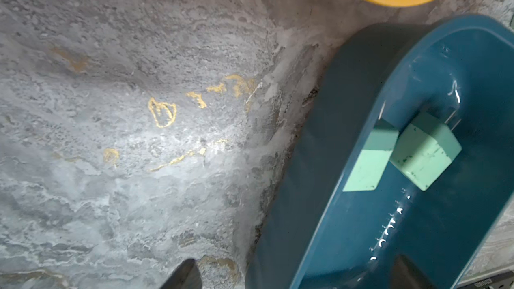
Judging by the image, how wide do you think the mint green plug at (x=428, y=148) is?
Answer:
For the mint green plug at (x=428, y=148), the width is 4.5 cm.
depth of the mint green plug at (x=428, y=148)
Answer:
Seen from the camera, the mint green plug at (x=428, y=148) lies at a depth of 19.7 cm.
